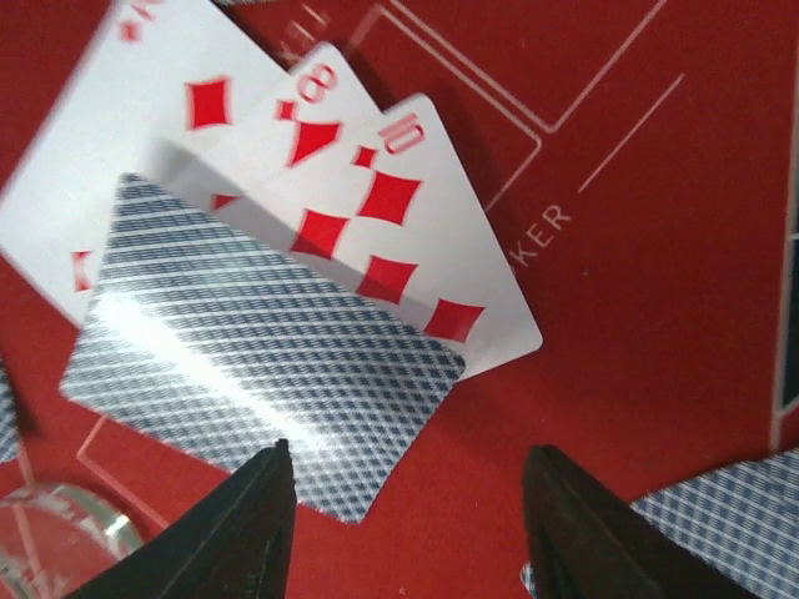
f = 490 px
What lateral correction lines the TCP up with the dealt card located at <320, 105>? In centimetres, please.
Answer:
Left by 1.9 cm
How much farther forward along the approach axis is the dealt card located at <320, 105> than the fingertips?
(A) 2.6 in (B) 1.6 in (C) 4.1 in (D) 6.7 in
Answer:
(B)
